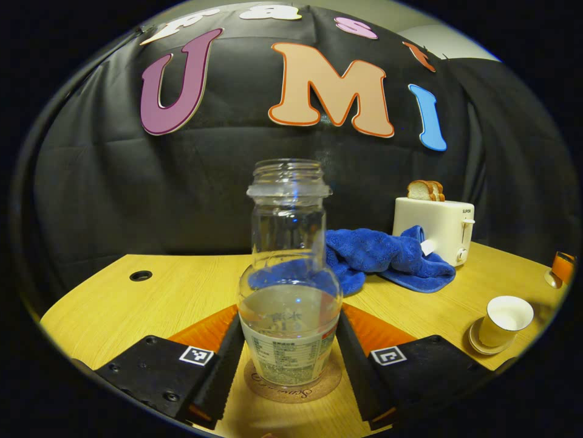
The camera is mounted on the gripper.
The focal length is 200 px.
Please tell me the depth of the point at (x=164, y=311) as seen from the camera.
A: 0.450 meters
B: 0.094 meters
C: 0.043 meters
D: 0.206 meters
D
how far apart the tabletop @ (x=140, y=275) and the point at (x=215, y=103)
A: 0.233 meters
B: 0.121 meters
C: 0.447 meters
C
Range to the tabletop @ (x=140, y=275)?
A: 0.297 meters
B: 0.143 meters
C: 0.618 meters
A
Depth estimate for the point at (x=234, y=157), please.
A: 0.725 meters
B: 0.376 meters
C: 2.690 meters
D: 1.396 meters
B
